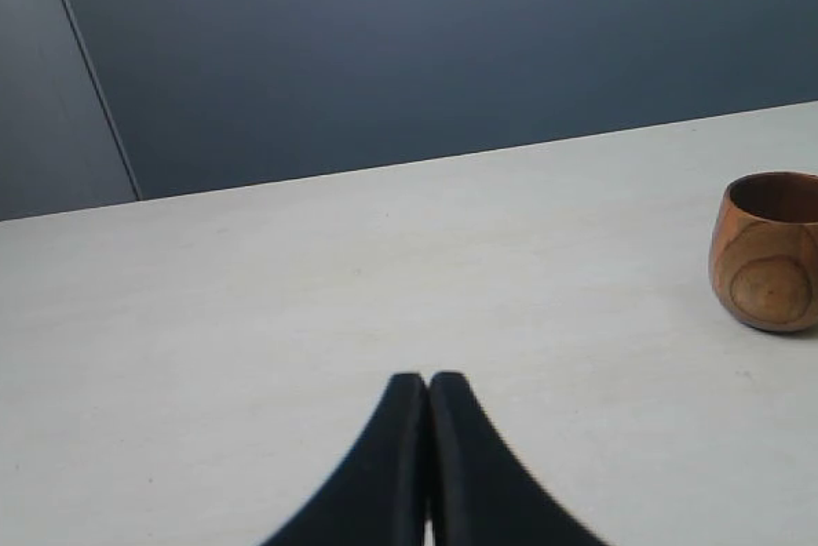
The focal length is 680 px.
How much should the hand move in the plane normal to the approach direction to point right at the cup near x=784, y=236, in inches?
7.5 inches to the right; 2.0 inches down

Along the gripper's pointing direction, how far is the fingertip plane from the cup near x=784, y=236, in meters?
roughly 0.239 meters

